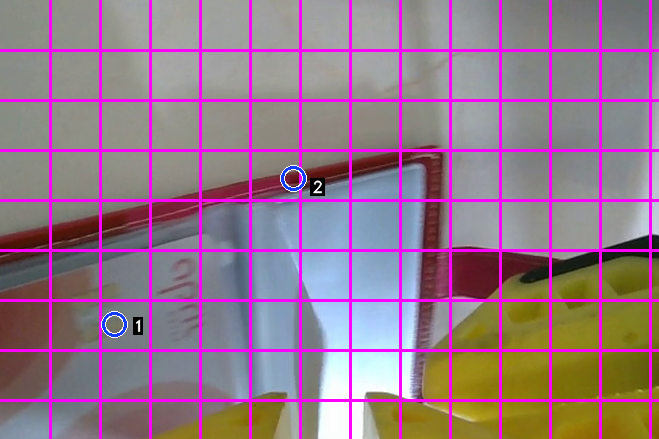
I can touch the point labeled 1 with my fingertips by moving 4.4 cm to the left, 1.4 cm up and 1.1 cm forward.
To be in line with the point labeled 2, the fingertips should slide 0.8 cm to the left.
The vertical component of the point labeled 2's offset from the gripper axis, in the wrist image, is 3.3 cm up.
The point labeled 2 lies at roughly 12.2 cm from the camera.
